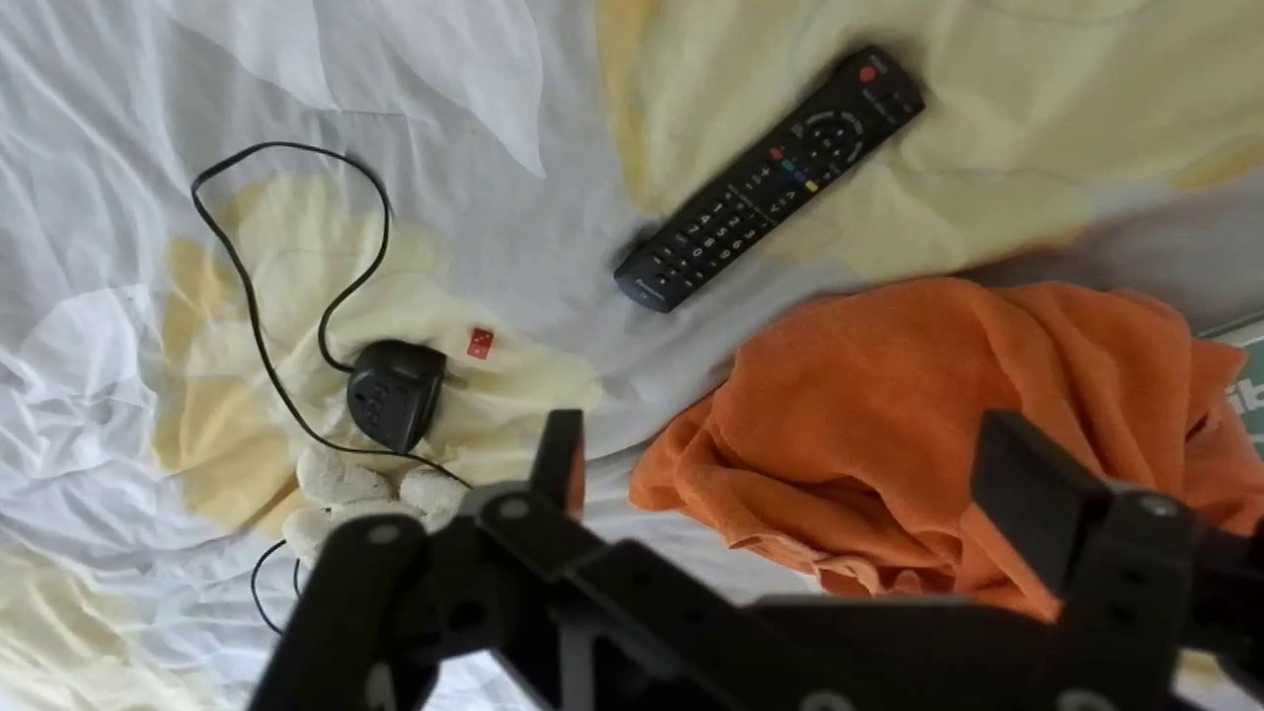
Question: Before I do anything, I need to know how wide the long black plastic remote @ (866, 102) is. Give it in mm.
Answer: About 46 mm

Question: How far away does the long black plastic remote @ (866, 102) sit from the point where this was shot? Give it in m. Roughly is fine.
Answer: About 0.39 m

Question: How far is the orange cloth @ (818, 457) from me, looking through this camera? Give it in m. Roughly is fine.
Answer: About 0.44 m

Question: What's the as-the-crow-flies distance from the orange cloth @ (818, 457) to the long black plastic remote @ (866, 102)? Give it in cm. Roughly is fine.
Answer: About 21 cm

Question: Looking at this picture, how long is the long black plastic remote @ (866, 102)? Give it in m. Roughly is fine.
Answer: About 0.21 m

